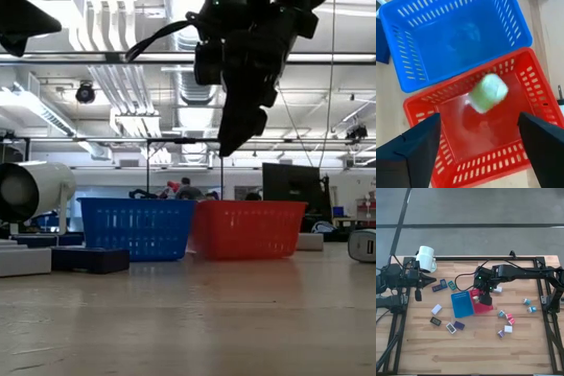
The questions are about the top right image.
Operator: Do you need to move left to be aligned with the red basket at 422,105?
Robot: Yes.
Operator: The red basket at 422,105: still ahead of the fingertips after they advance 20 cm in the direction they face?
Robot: No.
